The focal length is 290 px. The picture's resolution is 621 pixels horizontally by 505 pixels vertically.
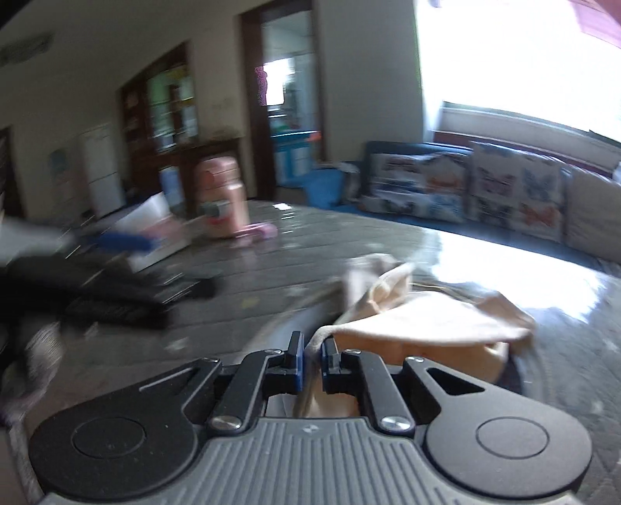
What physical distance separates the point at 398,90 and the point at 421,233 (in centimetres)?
165.5

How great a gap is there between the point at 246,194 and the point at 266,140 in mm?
597

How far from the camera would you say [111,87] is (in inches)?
128.38

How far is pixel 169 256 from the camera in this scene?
497 mm

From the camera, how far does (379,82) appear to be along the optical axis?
1663 millimetres

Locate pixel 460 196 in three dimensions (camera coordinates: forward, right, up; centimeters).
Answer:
(146.6, 86.3, 41.7)

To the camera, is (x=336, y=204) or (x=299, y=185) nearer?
(x=299, y=185)

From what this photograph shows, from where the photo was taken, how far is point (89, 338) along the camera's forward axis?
302mm

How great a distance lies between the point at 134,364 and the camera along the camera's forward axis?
26.6 cm

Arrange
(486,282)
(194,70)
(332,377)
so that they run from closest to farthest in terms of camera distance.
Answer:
1. (332,377)
2. (486,282)
3. (194,70)

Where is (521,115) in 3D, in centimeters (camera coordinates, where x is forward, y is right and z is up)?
(163.9, 173.9, 126.7)

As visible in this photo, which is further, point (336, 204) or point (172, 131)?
point (172, 131)

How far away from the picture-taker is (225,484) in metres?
0.04

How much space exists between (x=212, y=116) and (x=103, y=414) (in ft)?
10.63

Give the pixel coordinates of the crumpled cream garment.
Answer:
[427, 323]

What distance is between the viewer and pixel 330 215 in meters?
0.61

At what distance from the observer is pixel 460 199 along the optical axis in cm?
146.3

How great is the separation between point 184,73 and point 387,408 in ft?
12.57
